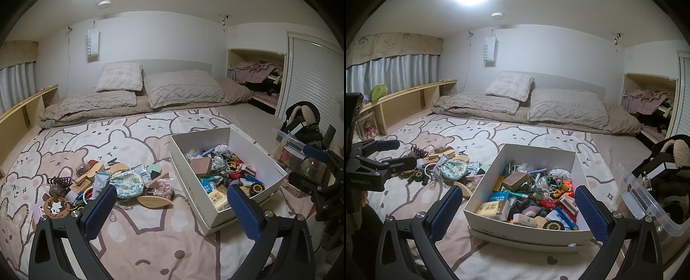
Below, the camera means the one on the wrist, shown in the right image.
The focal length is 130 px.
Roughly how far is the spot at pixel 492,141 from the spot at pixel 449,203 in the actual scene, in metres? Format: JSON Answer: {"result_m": 0.659}
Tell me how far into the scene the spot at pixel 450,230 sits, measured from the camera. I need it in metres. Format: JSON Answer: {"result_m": 0.263}
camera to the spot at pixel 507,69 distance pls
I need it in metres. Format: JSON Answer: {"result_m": 1.244}
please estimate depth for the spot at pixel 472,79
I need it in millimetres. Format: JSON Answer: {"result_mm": 1349}
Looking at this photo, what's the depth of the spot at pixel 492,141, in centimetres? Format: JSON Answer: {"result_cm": 73.0}
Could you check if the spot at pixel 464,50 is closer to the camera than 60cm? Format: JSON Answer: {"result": false}
